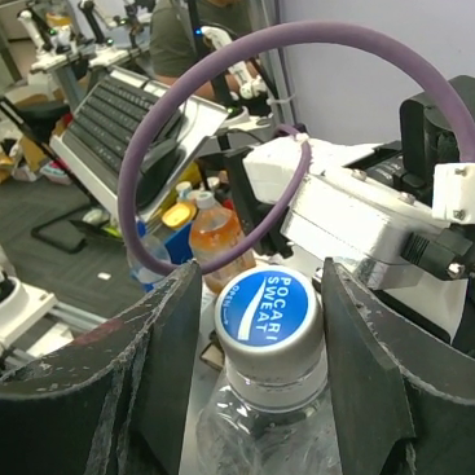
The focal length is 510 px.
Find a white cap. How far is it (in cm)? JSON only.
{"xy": [267, 309], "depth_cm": 13.6}
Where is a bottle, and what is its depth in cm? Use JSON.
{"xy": [267, 441], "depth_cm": 15.1}
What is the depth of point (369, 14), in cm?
63.8
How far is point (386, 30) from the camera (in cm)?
63.6
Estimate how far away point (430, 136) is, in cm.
22.4
